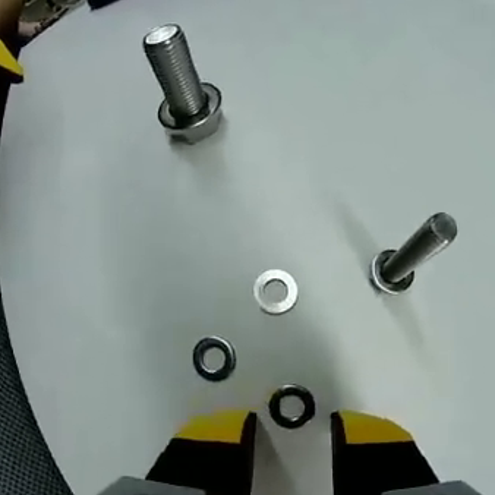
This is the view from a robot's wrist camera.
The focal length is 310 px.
Input: What's the actual width across the washer located at (276, 274)?
Output: 19 mm.
Input: Distance of the washer located at (276, 274) relative to the short metal cylinder located at (164, 43)?
Output: 116 mm.
